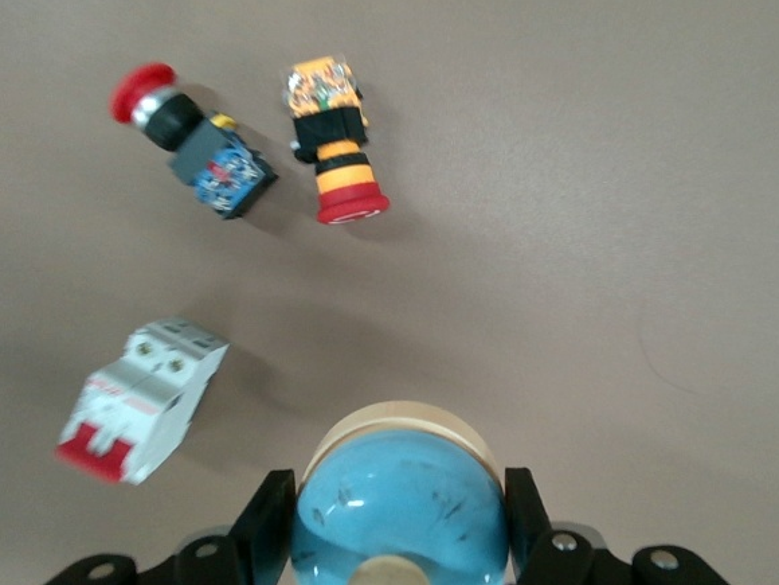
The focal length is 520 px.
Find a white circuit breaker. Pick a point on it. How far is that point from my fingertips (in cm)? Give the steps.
Where the fingertips would meet: pixel (398, 489), depth ≈ 16.4 cm
White circuit breaker: pixel (136, 405), depth ≈ 24.3 cm
Forward = object depth - fingertip depth = 24.3 - 16.4 = 7.9 cm
Right of the fingertips ≈ -12.9 cm
Down from the fingertips ≈ -1.0 cm
Straight-line distance = √(forward² + right² + down²) = √(7.9² + (-12.9)² + (-1.0)²) = 15.2 cm
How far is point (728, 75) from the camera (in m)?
0.276
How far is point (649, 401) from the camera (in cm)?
30.8
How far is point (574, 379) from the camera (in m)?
0.305
